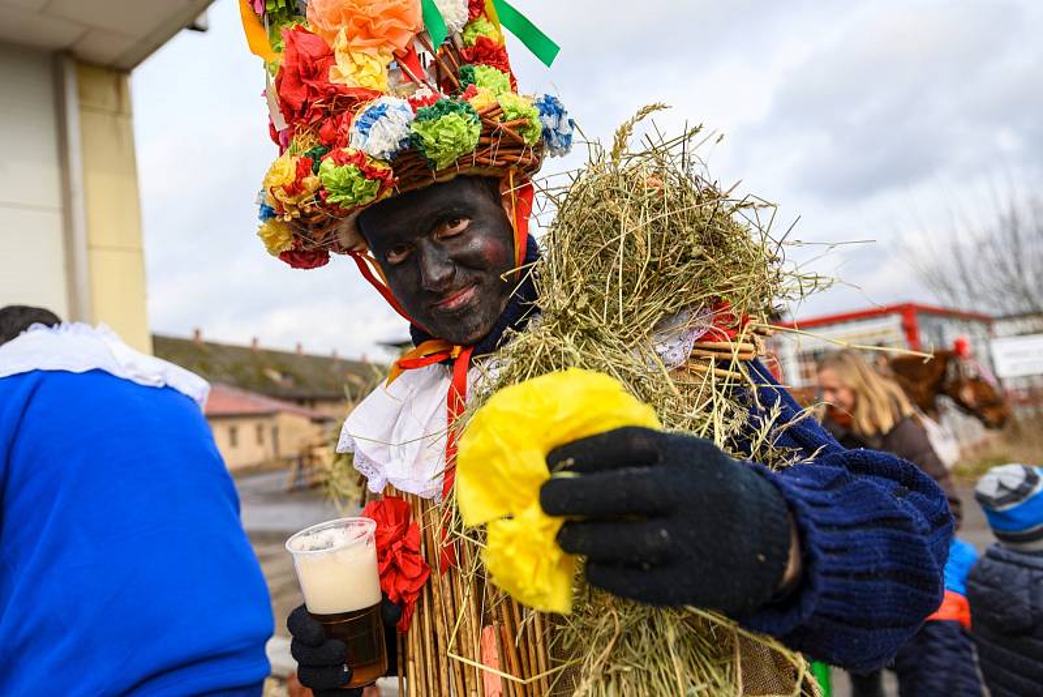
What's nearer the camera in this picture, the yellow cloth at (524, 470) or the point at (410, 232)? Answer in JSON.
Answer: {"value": "yellow cloth at (524, 470)"}
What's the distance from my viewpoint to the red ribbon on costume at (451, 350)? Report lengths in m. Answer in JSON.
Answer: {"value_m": 0.886}
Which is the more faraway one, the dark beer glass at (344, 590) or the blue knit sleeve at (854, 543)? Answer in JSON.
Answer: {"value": "dark beer glass"}
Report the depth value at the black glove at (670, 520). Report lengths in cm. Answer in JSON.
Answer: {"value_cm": 51.9}
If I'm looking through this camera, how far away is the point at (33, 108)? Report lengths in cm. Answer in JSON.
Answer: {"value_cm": 232.3}
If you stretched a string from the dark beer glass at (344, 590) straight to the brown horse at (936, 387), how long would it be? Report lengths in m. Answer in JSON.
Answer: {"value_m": 4.212}
